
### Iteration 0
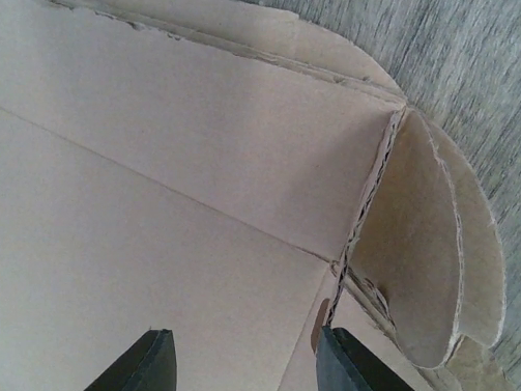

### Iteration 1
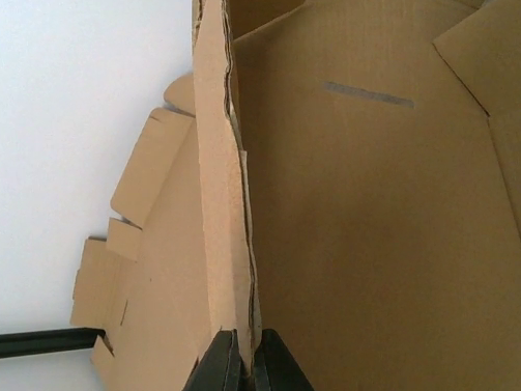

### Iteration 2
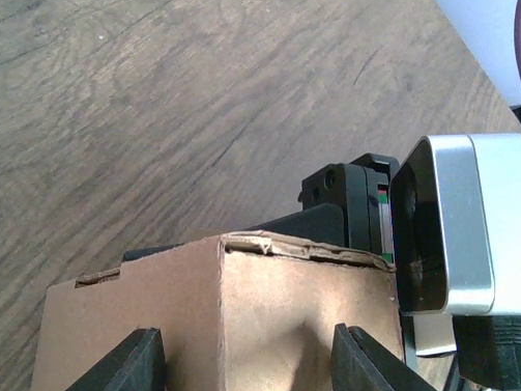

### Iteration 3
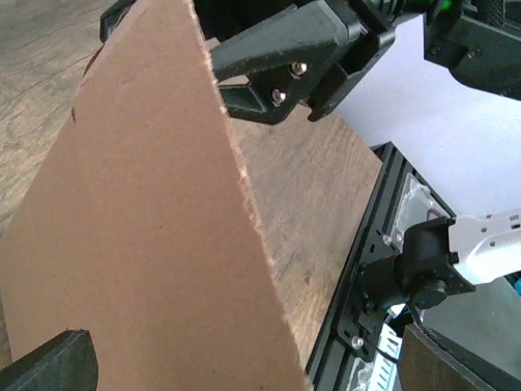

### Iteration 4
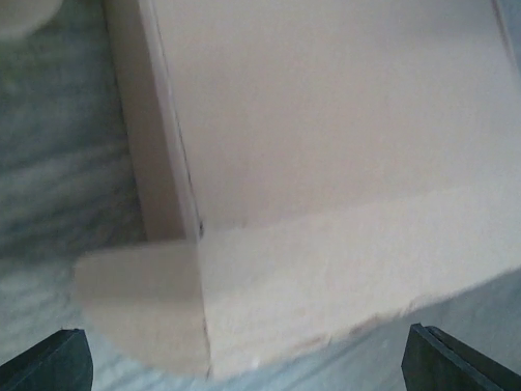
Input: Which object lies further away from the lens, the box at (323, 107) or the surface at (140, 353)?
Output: Looks like the box at (323, 107).
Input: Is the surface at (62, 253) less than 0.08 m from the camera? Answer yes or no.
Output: No
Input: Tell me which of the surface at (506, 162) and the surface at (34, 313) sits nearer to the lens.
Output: The surface at (34, 313) sits closer.
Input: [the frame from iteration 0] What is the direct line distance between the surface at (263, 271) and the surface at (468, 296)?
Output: I get 0.070 m.
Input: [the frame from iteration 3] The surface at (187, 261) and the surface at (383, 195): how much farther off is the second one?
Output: Something like 0.583 m.
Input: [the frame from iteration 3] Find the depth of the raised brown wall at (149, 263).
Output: Estimated at 0.111 m.
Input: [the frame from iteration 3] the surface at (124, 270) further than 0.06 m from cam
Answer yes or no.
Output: Yes
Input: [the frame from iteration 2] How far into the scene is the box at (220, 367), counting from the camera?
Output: 0.081 m.
